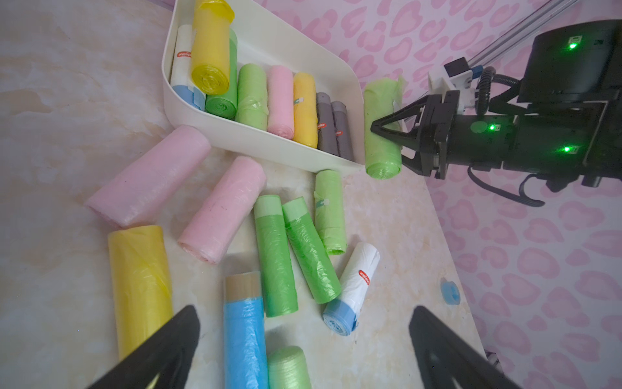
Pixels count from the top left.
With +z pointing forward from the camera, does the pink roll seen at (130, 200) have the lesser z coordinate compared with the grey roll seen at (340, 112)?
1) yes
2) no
1
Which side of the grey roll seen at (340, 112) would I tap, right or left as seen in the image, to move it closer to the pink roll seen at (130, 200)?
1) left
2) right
2
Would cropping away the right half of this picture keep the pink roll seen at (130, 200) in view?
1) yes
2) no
1
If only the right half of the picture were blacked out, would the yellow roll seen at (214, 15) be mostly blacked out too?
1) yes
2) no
2
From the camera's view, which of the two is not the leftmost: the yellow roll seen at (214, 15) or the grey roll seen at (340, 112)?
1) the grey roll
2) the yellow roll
1
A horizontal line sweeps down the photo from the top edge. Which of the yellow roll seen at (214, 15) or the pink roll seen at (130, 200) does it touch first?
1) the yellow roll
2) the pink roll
1
